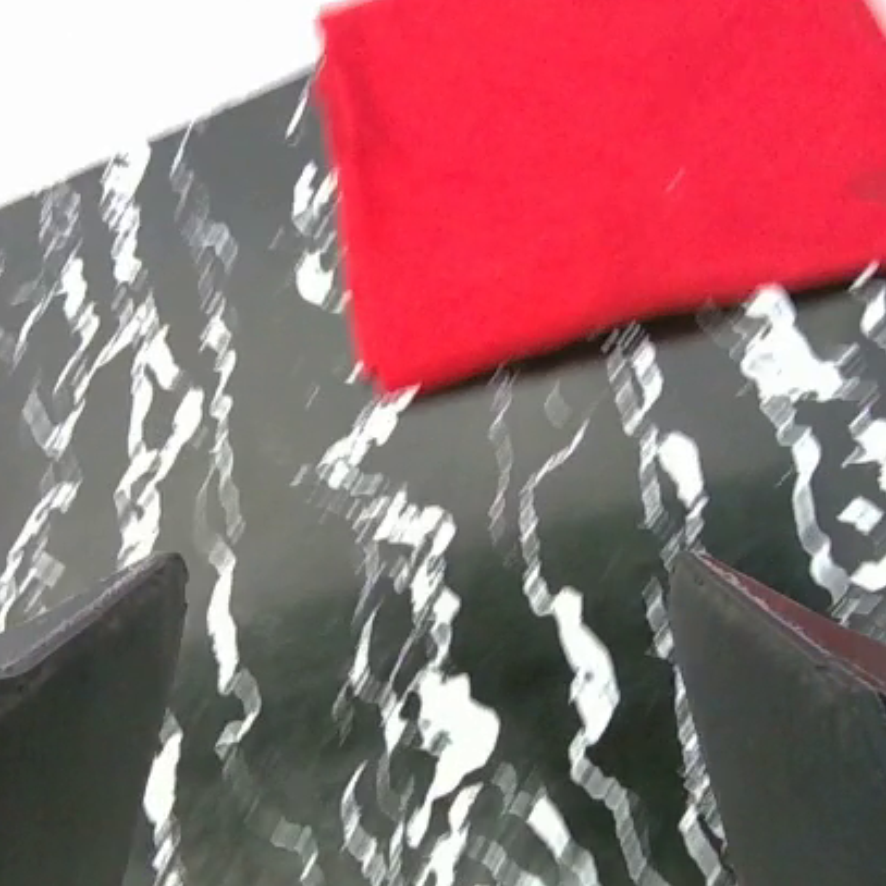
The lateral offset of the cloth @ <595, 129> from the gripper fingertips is 74 millimetres right.
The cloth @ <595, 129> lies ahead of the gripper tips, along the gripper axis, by 270 millimetres.
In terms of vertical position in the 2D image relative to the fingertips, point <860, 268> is further up.
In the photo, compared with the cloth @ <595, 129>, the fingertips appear lower.
